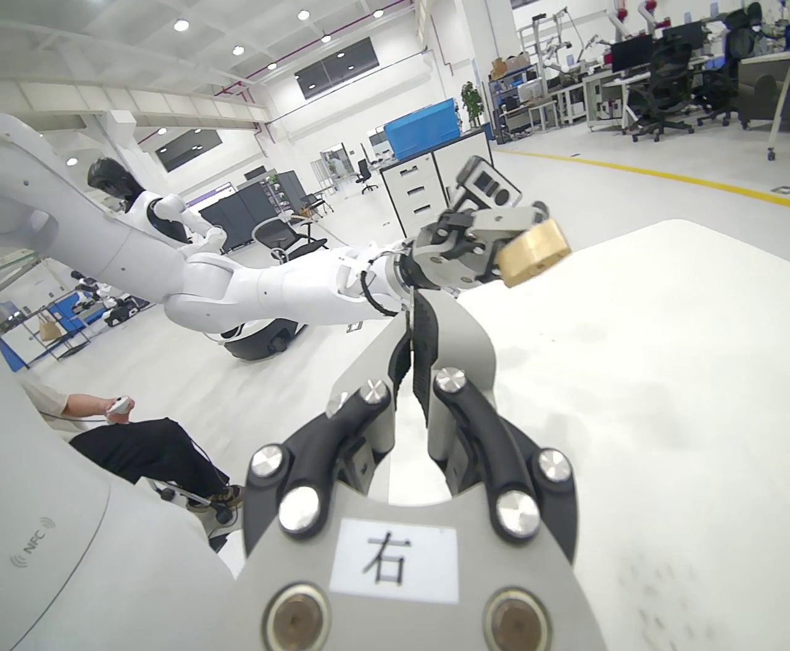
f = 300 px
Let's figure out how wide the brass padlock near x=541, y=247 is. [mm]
28 millimeters
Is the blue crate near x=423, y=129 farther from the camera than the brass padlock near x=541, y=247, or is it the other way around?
the blue crate
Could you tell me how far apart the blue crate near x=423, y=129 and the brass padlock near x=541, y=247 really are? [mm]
2057 millimeters
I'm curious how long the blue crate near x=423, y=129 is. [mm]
453 millimeters
